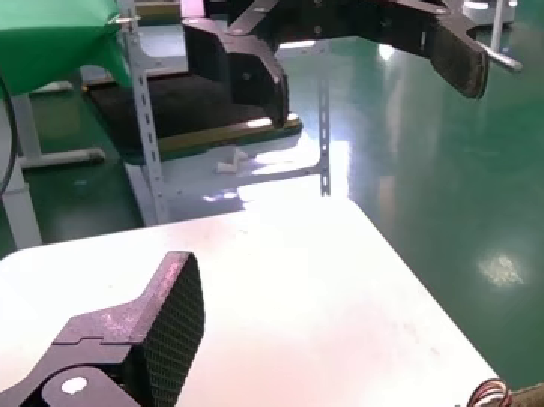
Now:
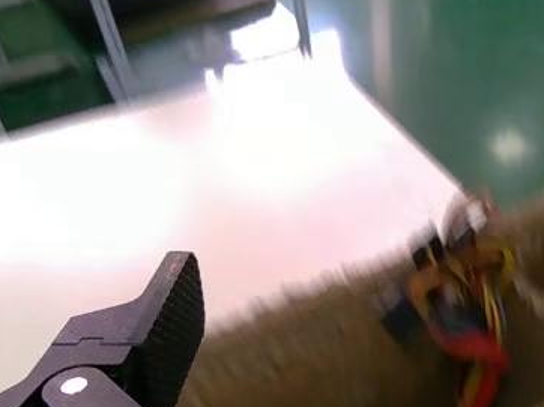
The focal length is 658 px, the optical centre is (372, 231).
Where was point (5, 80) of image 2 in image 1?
[33, 163]
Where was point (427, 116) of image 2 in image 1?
[430, 240]
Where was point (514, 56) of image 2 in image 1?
[516, 191]
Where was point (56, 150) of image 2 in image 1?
[96, 255]
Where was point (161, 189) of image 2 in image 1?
hidden
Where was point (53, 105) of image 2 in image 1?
[76, 193]
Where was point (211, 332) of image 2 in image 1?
out of view
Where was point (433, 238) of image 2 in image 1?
out of view
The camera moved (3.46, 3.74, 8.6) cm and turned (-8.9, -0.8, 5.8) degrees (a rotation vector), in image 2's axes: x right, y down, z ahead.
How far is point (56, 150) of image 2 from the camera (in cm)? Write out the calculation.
In image 1: (96, 255)
Lens distortion: small
Corrected for the turn = (96, 255) rotated by (8.9, 0.8, -5.8) degrees = (105, 180)
Disparity in x = 105 - 56 = 49 px
Pixels from centre = 105 - 372 = -267 px
Depth = (focal length * move right - pixels from centre * move ahead) / disparity = (658 * 3.46 - (-267) * 8.6) / 49 = (2276.68 - (-2296.2)) / 49 = 4572.88 / 49 = 93.3 cm
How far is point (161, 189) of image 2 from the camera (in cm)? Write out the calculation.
In image 1: hidden, so can't triangulate
Depth ≈ 84.2 cm
